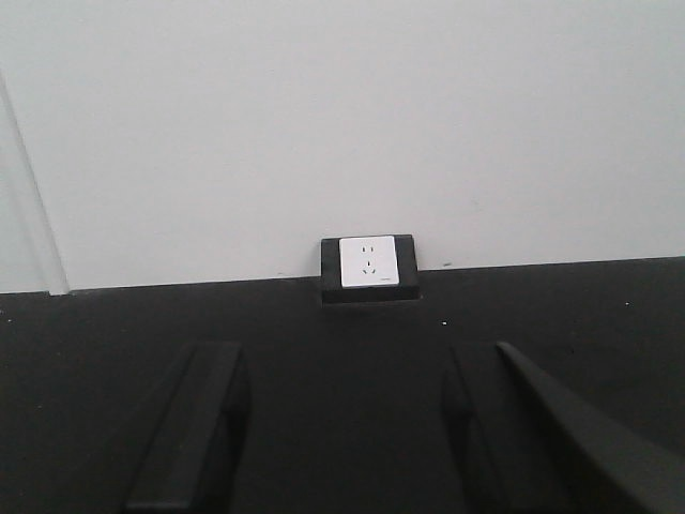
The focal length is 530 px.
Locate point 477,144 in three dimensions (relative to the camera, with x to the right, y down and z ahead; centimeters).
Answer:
(19.9, -14.0, 77.4)

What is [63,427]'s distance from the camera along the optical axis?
0.59m

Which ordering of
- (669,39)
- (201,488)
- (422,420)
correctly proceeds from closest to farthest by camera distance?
(201,488)
(422,420)
(669,39)

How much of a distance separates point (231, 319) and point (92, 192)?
0.950ft

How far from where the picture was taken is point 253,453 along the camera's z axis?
1.761 feet

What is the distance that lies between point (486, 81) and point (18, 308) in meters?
0.78

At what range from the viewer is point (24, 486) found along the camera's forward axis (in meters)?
0.52

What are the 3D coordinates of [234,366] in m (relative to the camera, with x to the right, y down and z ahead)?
(-0.021, 0.025, 0.105)

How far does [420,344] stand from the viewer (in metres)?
0.68

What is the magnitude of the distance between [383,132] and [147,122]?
340mm

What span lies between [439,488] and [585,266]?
49.6 cm

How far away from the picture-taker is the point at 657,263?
83.1 cm

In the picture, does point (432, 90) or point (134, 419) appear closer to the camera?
point (134, 419)

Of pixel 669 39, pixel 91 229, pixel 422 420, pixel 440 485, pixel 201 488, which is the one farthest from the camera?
pixel 91 229

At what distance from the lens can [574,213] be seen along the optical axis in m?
0.82

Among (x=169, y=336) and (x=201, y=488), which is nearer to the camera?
(x=201, y=488)

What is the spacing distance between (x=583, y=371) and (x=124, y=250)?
67.9 cm

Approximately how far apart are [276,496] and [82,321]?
1.472 ft

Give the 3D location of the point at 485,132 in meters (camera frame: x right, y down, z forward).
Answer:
(0.208, -0.156, 0.767)

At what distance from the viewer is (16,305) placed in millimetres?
838

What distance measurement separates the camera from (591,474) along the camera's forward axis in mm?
71

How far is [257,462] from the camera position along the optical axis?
0.53m

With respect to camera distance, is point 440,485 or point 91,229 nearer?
point 440,485
